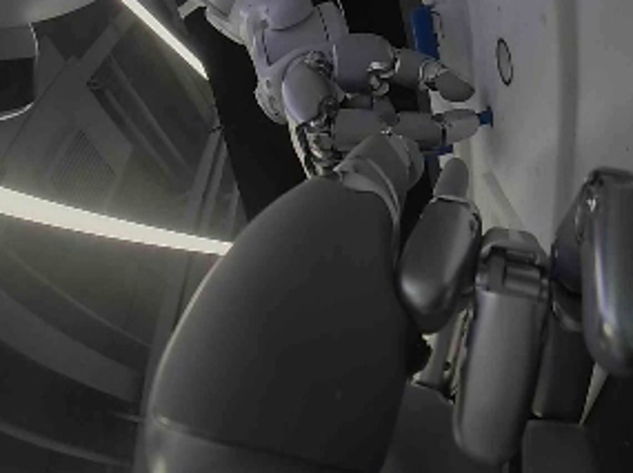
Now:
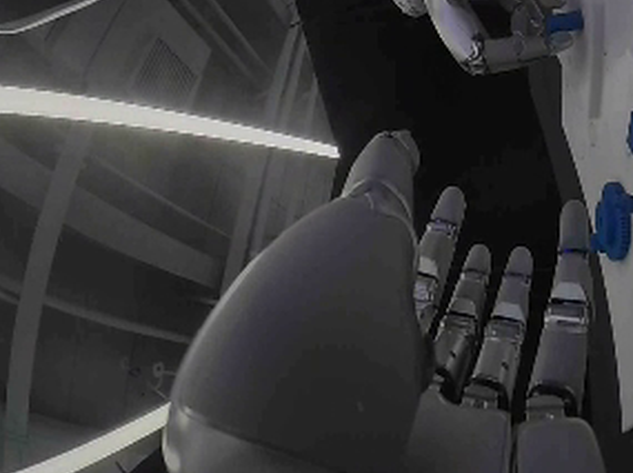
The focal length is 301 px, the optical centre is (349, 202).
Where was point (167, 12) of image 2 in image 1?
[91, 105]
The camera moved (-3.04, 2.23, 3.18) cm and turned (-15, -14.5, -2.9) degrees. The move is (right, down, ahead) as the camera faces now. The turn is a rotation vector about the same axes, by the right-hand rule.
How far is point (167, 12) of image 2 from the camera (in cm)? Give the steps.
Same point in image 1: (91, 105)
Lens distortion: too large to triangulate
Estimated depth ≈ 237.6 cm
